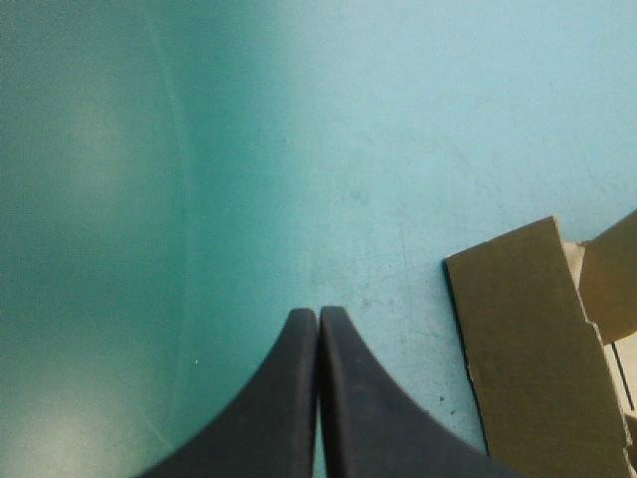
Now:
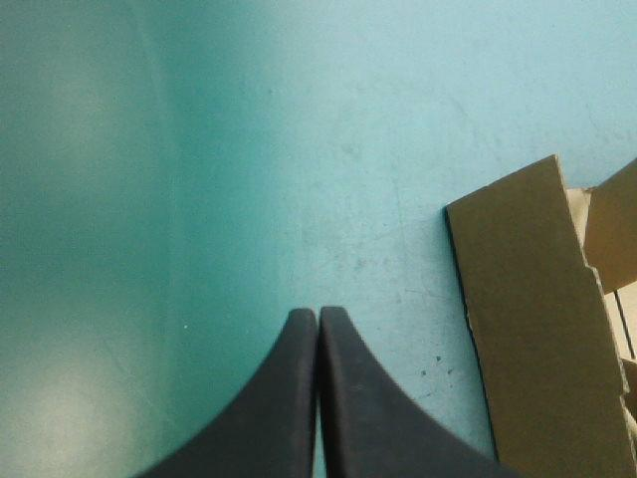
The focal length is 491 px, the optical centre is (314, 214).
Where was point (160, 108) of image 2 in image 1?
[182, 153]
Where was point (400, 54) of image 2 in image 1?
[406, 107]
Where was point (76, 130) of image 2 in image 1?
[103, 172]
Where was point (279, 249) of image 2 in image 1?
[288, 288]
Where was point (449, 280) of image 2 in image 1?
[452, 322]
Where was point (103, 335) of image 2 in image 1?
[117, 367]
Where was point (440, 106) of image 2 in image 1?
[443, 155]
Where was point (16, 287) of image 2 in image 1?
[38, 318]
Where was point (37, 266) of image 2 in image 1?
[59, 299]
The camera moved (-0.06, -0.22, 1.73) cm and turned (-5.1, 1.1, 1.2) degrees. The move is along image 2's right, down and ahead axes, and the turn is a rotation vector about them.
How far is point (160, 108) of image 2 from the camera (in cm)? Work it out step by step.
Same point in image 1: (182, 153)
Lens distortion: small
With the camera's turn undone = (182, 153) rotated by (5.1, -1.1, -1.2) degrees = (168, 111)
Shift in x = 168 - 160 = 8 px, too small to triangulate
Estimated depth ≈ 33.4 cm
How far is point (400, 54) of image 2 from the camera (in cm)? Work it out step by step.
Same point in image 1: (406, 107)
Lens distortion: small
With the camera's turn undone = (406, 107) rotated by (5.1, -1.1, -1.2) degrees = (396, 59)
Shift in y = 59 - 54 = 5 px, too small to triangulate
Estimated depth ≈ 36.9 cm
